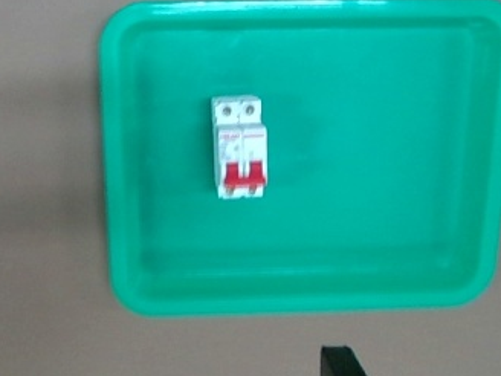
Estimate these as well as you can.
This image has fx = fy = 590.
If this photo were printed and then turned round through a full circle, which side would the green tray at (x=387, y=95) be on, right or left?
Answer:
Right
If something struck the green tray at (x=387, y=95) on its left as seen in the photo, would the green tray at (x=387, y=95) move toward the edge or the middle of the frame?
Answer:
The edge
